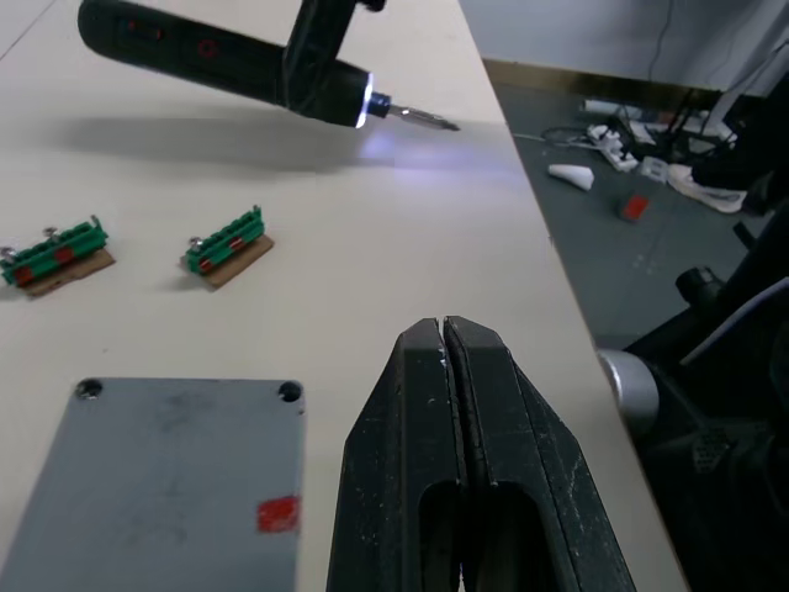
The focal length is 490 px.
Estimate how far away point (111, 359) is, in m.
0.214
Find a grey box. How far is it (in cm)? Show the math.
Pixel: (162, 481)
Edges: (36, 484), (302, 484)
Span in pixels = 302 - 36 = 266 px
Actual span ≈ 6.9 cm
Distance from the camera = focal length * actual span / span in pixels = 490 * 6.9 / 266 = 12.7 cm
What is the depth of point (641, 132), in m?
1.616
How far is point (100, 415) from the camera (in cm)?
13.8
